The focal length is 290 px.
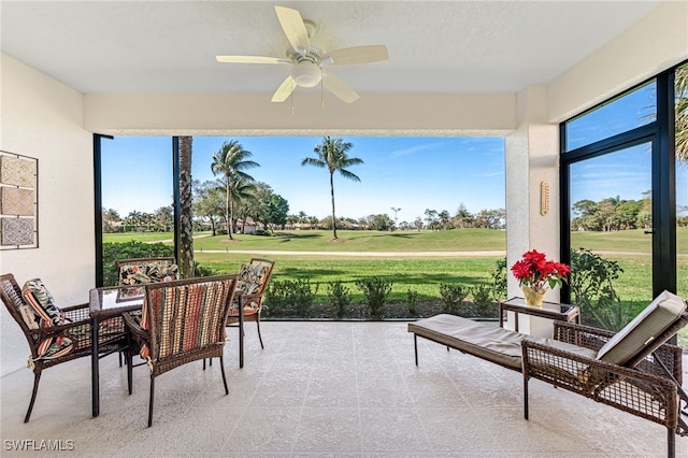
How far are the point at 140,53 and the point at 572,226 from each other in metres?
4.84

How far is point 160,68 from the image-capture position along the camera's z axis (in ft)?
9.59

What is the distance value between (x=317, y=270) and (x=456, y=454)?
10.8 ft

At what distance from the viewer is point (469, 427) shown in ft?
6.26

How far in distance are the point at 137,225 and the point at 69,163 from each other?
1.01 m

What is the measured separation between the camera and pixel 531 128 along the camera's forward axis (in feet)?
11.1

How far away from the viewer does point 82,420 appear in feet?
6.56

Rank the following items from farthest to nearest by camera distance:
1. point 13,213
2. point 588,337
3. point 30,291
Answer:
1. point 13,213
2. point 588,337
3. point 30,291

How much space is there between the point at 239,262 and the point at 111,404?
262 centimetres

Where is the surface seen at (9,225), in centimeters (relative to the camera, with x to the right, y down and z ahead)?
(-316, -4, 273)

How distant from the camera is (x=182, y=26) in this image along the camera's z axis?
229 centimetres

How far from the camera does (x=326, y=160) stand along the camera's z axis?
469 centimetres

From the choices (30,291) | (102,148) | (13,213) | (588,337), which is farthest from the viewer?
(102,148)

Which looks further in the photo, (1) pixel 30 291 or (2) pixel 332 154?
(2) pixel 332 154

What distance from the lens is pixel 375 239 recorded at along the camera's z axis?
4797 millimetres

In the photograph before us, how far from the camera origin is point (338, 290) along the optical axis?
172 inches

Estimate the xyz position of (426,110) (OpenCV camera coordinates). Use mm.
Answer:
(1016, -1467, 3570)

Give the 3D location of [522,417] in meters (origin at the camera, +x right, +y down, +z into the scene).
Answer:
(1.24, 1.30, 2.00)

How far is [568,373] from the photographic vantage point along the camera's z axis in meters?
1.84

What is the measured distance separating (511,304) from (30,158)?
16.7 ft

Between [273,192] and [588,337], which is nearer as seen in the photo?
[588,337]

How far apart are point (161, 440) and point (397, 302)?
10.7ft

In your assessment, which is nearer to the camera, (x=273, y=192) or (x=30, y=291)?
(x=30, y=291)
